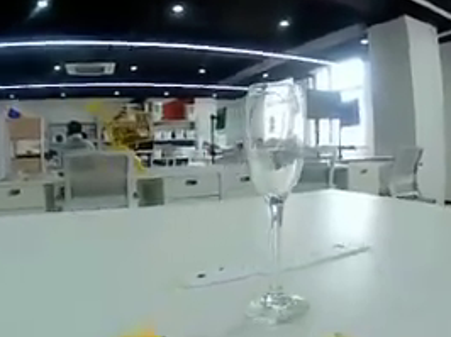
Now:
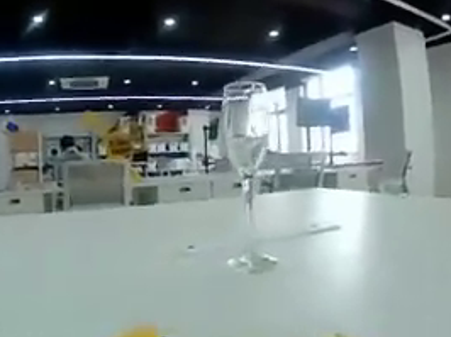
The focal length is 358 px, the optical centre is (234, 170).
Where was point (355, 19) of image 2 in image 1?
[367, 11]
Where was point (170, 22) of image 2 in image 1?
[178, 9]
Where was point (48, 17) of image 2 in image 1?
[52, 2]
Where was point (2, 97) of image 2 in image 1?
[6, 82]
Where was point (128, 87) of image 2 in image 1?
[134, 73]
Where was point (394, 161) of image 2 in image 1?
[405, 158]
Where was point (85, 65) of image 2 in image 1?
[91, 50]
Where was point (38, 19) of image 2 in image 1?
[42, 4]
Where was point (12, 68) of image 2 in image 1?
[16, 53]
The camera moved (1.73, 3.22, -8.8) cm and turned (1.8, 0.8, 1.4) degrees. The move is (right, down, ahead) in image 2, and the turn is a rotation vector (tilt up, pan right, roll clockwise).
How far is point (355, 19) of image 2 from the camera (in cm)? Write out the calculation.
Match in image 1: (367, 11)
Lens distortion: too large to triangulate
Depth ≈ 443.0 cm
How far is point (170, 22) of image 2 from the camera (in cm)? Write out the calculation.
Match in image 1: (178, 9)
Lens distortion: too large to triangulate
Depth ≈ 434.2 cm
